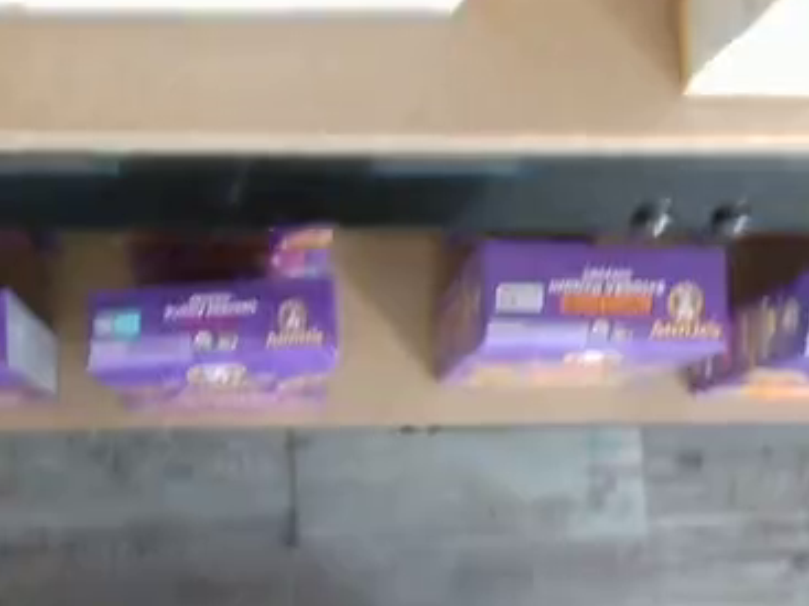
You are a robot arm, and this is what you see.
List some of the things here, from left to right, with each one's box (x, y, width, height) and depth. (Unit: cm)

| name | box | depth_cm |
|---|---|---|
| purple snack box | [88, 278, 249, 132] | 75.1 |
| purple snack box | [267, 225, 68, 53] | 88.7 |
| purple snack box | [434, 240, 293, 148] | 76.0 |

